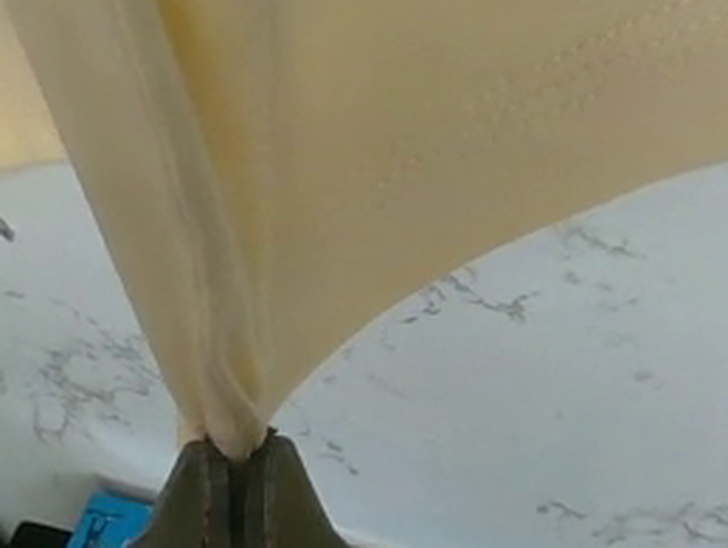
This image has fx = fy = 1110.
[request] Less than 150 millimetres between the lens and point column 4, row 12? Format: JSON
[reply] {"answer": false}
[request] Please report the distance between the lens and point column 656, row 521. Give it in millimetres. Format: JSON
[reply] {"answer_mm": 271}
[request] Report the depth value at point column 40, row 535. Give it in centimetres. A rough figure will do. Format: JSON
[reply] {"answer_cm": 39}
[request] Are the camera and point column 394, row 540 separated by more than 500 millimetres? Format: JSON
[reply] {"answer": false}
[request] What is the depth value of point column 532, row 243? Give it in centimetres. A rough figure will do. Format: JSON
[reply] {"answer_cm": 22}
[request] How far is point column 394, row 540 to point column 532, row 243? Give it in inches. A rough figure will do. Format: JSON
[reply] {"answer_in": 5}
